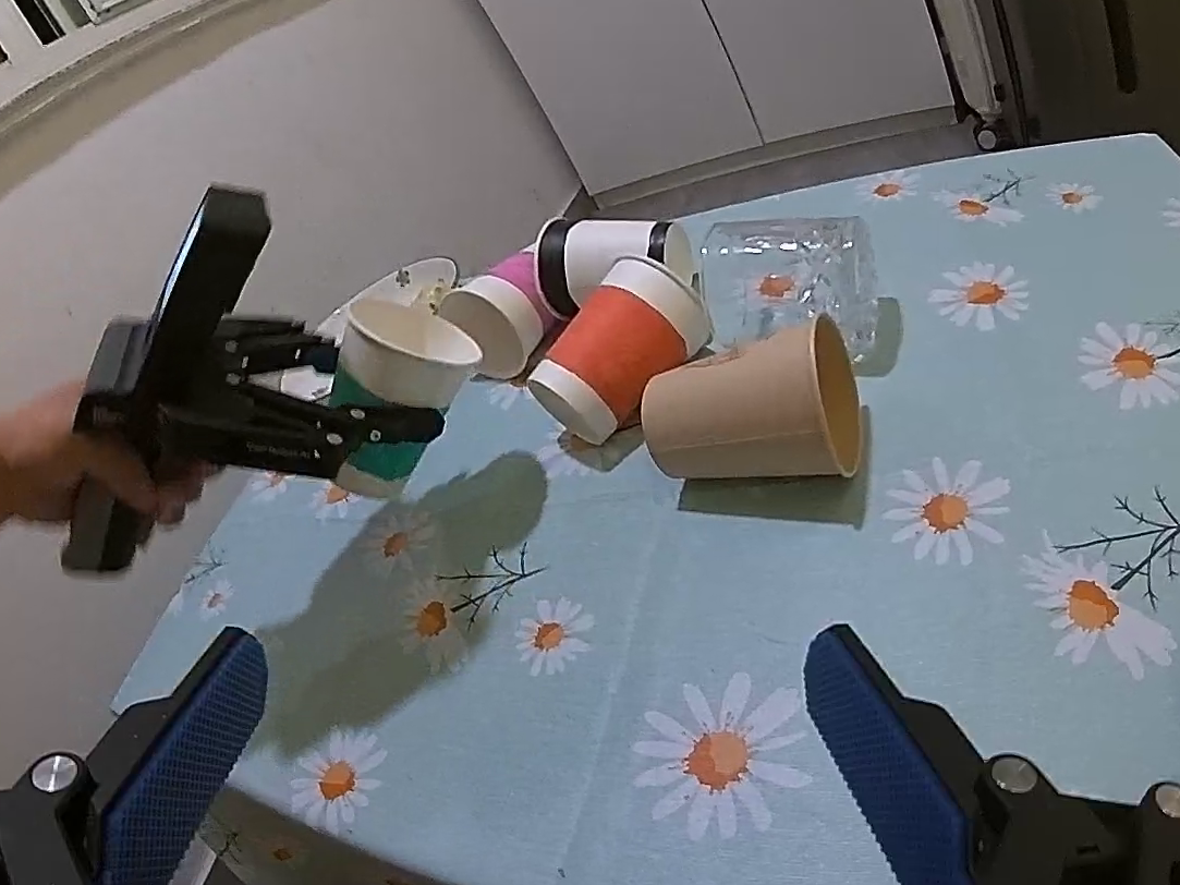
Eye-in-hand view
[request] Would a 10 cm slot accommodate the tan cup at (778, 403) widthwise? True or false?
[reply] True
